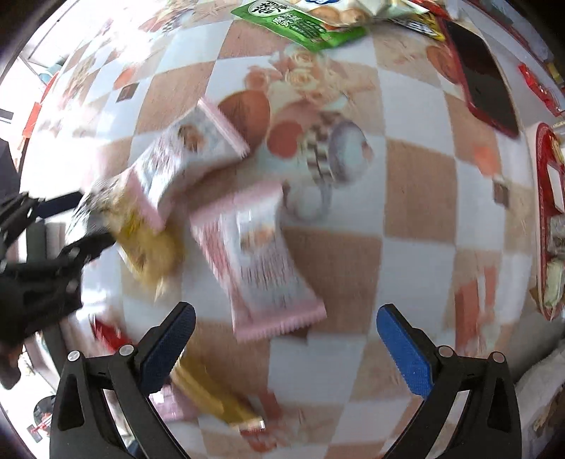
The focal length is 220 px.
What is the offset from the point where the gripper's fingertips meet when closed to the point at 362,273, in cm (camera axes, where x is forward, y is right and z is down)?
(1.7, 5.4, -1.4)

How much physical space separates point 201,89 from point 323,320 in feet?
0.672

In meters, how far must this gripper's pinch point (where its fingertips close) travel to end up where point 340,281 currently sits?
0.042

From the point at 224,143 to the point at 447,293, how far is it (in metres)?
0.212

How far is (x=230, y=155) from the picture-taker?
0.431 feet

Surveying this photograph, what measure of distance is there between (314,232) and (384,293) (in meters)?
0.071

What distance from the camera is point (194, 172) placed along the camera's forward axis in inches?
5.27

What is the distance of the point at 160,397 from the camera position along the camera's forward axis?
150mm

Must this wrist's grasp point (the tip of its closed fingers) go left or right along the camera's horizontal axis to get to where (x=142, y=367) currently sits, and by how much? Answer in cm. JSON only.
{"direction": "left", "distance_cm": 4.9}

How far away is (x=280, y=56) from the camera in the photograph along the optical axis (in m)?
0.133

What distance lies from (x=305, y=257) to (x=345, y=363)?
94 millimetres

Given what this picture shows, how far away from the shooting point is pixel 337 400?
156 millimetres

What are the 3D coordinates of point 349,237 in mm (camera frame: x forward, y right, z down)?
(144, 44, -2)

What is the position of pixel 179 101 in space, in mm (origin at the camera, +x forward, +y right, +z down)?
(137, -86, -115)

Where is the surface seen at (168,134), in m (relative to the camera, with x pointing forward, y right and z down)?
(0.126, -0.083, -0.076)

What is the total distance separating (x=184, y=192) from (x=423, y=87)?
22.7 cm

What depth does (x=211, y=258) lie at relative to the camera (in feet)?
0.460

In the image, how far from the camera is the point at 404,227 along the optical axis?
14.3 centimetres

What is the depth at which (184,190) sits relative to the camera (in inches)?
5.56

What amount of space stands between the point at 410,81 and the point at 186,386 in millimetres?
330

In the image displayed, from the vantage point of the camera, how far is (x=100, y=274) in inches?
5.91

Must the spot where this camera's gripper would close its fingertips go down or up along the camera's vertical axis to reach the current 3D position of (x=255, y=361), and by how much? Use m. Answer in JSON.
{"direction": "down", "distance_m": 0.058}
